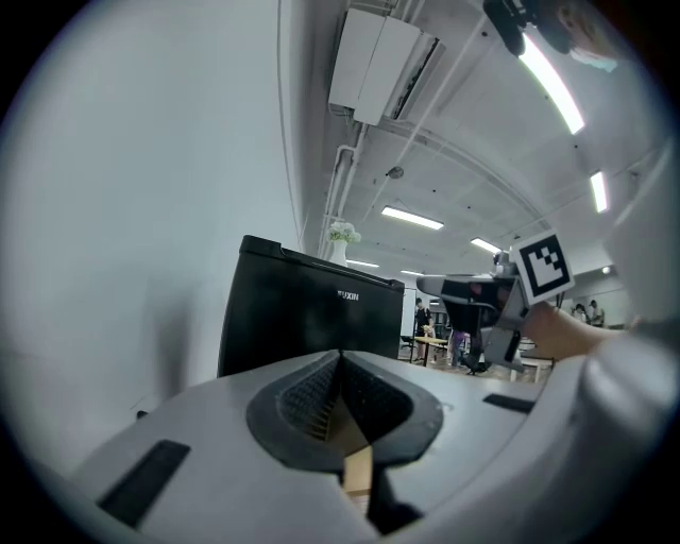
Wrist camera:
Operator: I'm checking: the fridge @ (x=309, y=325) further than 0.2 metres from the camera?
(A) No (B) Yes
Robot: (B)
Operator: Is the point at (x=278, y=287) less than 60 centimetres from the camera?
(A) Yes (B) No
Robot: (A)
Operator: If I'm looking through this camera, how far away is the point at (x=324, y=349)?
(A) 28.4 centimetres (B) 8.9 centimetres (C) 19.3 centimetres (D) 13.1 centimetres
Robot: (A)
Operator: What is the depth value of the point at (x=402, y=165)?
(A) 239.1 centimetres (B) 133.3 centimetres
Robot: (A)
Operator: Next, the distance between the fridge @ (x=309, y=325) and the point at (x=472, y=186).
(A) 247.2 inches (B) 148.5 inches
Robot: (B)
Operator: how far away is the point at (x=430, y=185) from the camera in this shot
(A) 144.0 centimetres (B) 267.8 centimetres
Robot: (B)
